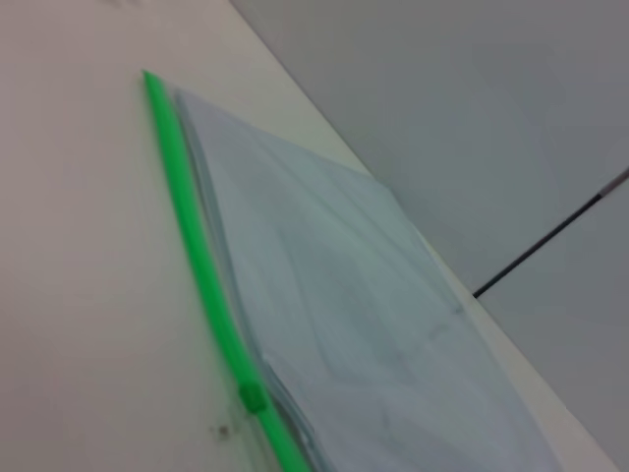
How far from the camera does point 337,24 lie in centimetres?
52.2

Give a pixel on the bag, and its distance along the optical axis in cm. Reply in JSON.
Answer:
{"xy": [344, 304], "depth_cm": 31.1}

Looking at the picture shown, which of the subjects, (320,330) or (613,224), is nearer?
(320,330)

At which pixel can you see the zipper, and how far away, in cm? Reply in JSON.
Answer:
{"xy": [200, 261], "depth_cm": 25.4}

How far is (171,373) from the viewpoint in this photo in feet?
0.666

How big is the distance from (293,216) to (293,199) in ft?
0.063

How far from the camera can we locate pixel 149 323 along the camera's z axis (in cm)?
21.2

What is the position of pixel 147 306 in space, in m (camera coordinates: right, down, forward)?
(-0.063, 0.025, 0.217)

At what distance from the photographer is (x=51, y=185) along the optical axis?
22.7cm

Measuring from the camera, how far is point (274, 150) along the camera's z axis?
388mm

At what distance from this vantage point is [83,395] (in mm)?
176

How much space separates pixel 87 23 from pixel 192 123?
0.266 ft

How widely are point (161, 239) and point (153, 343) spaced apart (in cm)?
5.5

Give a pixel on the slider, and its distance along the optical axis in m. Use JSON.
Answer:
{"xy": [255, 397], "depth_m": 0.220}

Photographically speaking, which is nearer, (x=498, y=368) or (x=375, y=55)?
(x=498, y=368)

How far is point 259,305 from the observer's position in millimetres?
260

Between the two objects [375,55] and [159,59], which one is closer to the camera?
[159,59]

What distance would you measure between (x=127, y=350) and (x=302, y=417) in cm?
7.2

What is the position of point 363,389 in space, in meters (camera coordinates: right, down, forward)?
(0.019, 0.069, 0.269)

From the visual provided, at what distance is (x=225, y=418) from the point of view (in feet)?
0.673
